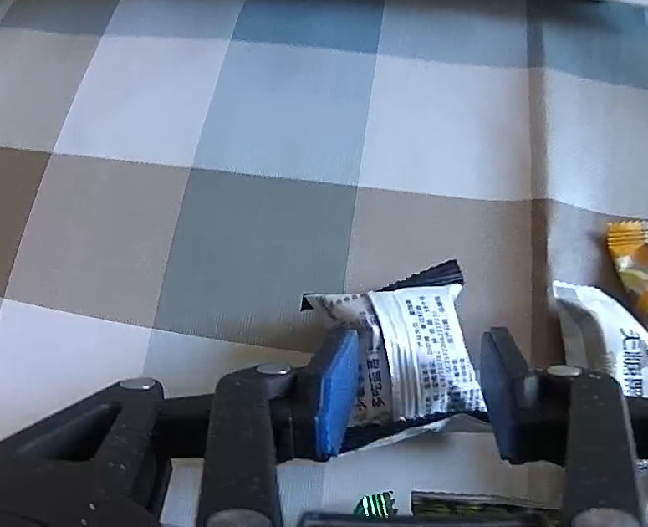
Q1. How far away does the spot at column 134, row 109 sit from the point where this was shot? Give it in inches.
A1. 9.5

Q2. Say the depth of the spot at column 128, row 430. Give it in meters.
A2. 0.086

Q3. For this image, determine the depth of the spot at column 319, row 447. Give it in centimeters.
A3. 10.5

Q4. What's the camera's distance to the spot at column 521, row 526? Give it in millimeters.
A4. 61

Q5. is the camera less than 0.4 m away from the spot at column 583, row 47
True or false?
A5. True.

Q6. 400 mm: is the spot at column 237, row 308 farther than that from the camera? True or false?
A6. False.

